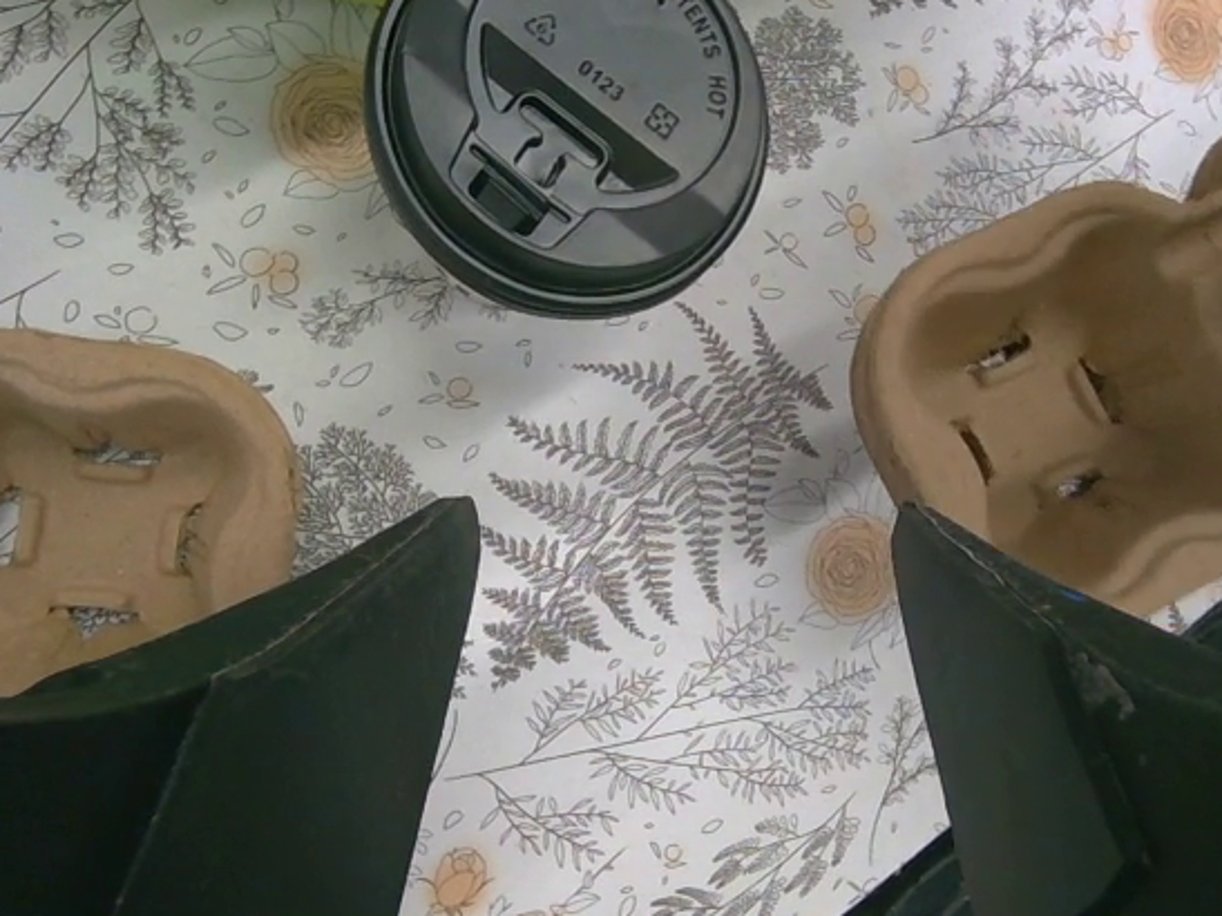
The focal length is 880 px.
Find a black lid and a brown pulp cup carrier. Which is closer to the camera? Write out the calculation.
Black lid: pixel (568, 128), depth ≈ 18.3 cm
Brown pulp cup carrier: pixel (1095, 376), depth ≈ 25.9 cm
Compare the depths: 18.3 < 25.9
Closer: black lid
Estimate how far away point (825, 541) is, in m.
0.330
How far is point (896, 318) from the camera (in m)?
0.221
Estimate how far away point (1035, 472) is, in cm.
25.8
